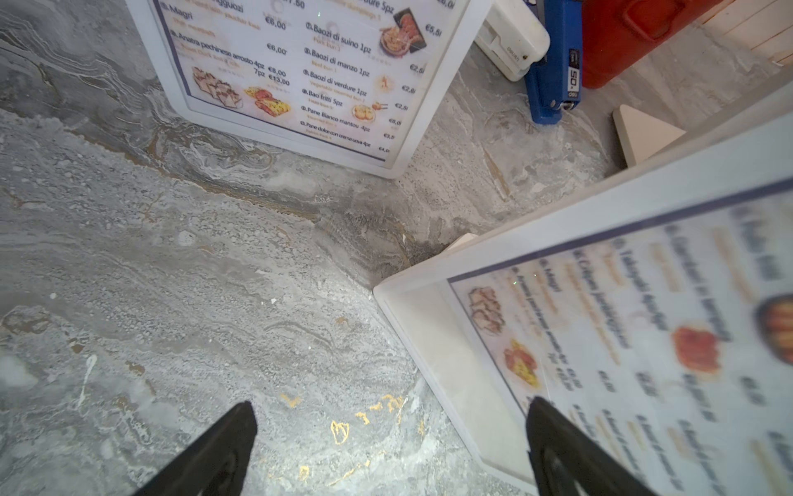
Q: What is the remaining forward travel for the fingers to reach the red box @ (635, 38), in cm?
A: About 24.4 centimetres
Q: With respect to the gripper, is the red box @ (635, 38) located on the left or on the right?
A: Right
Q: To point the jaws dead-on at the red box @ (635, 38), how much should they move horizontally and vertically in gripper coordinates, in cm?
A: 22.3 centimetres to the right and 13.7 centimetres up
